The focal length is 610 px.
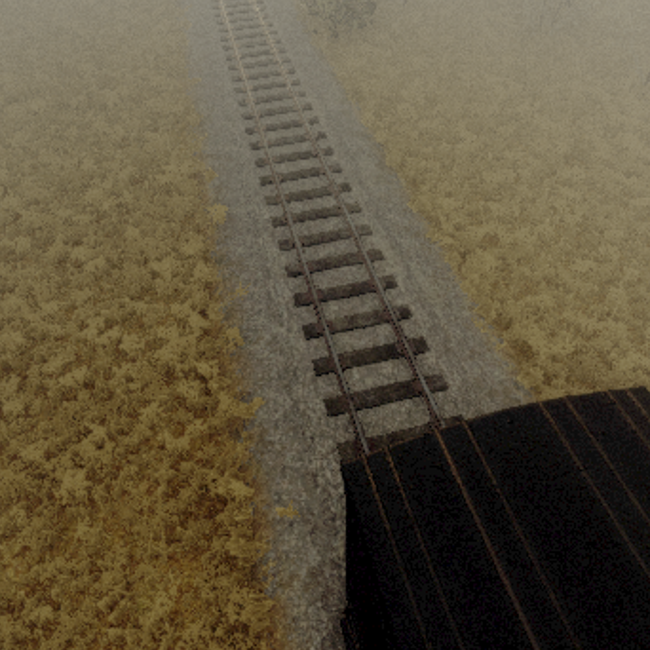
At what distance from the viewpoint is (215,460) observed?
41.8 ft

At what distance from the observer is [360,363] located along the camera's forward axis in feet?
43.5

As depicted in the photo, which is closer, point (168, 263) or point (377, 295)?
point (377, 295)

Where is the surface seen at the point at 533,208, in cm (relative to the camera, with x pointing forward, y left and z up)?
(1713, -585, 338)

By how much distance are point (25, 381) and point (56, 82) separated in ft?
49.2

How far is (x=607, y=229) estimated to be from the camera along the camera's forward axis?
55.7 ft

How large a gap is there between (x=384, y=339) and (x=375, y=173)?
21.2 ft

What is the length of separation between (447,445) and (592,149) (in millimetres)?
16516

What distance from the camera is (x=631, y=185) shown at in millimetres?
17571

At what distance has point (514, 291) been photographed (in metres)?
15.1

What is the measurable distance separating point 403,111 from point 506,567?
18.1 meters

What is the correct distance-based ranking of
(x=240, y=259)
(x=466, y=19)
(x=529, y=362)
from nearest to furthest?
(x=529, y=362) < (x=240, y=259) < (x=466, y=19)

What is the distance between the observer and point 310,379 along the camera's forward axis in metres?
13.1

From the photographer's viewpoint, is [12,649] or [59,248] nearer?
[12,649]

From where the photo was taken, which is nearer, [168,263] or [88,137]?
[168,263]

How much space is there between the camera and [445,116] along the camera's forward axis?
20.8m

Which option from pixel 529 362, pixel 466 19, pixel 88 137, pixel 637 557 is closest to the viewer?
pixel 637 557

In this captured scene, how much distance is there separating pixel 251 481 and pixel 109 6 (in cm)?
2724

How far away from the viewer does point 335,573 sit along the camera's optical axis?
10868 mm

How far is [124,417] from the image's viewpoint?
13.0m

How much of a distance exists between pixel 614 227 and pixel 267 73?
1349 cm

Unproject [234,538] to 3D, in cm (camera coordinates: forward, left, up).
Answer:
(1135, 160, -358)

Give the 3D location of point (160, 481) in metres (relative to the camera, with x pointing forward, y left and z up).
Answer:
(12.13, 3.14, -2.86)
